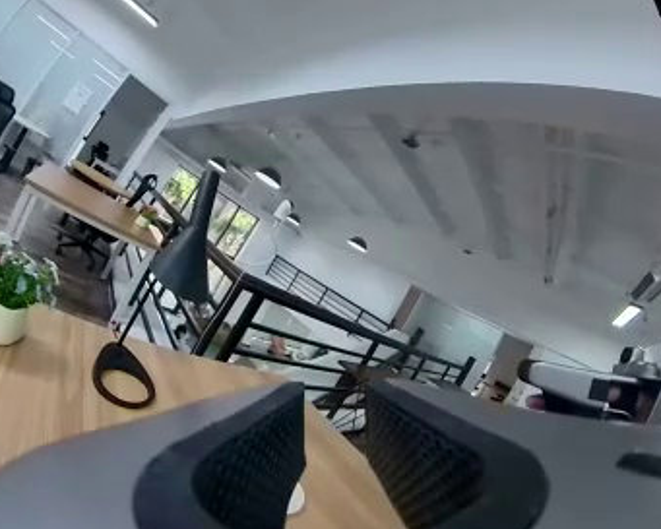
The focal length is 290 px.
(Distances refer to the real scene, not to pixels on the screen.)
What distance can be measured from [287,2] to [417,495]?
12.958 feet

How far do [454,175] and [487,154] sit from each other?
2.589 feet

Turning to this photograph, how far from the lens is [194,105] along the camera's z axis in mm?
3945

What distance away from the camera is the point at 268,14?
2.852m

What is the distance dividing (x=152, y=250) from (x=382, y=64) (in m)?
1.901

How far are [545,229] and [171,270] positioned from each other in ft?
15.152

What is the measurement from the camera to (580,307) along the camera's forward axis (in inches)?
182.82

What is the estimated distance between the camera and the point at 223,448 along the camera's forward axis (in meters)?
0.070

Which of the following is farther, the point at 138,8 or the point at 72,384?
the point at 138,8

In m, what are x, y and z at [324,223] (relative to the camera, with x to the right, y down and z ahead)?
(-0.144, -1.003, 7.160)

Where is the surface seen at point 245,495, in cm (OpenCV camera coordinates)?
(-2.5, 7.0, 7.5)

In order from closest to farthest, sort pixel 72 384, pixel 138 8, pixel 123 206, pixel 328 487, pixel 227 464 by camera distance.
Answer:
pixel 227 464 → pixel 72 384 → pixel 328 487 → pixel 123 206 → pixel 138 8

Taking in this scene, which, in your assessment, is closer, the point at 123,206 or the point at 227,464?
the point at 227,464

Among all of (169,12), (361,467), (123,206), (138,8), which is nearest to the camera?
(361,467)

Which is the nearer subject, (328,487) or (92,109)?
(328,487)

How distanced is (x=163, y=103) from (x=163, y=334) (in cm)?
464.1

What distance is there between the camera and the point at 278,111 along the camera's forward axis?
7.156 ft

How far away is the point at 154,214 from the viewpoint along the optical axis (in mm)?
2147

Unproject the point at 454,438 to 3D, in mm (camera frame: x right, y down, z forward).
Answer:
(32, 46, 68)

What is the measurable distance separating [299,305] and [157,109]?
4.902 metres

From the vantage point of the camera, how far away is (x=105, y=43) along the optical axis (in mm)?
3120

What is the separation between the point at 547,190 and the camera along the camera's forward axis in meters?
2.921

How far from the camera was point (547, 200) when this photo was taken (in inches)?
121.08
